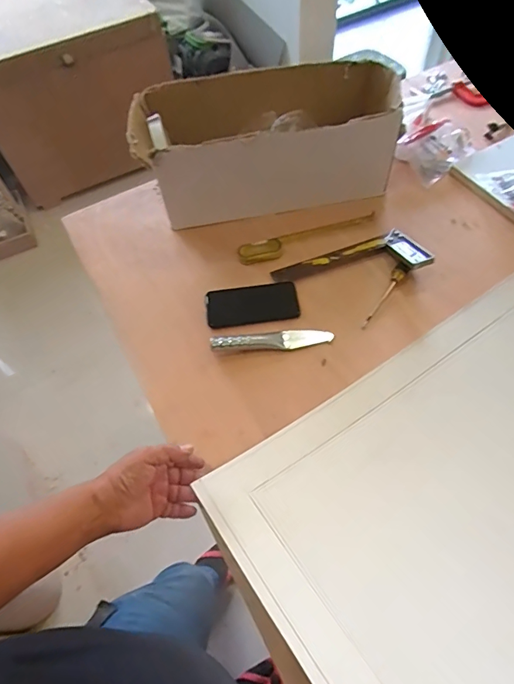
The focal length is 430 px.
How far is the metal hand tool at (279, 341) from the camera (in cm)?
71.3
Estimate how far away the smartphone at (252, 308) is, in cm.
76.6
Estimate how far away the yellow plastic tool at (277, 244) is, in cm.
82.7
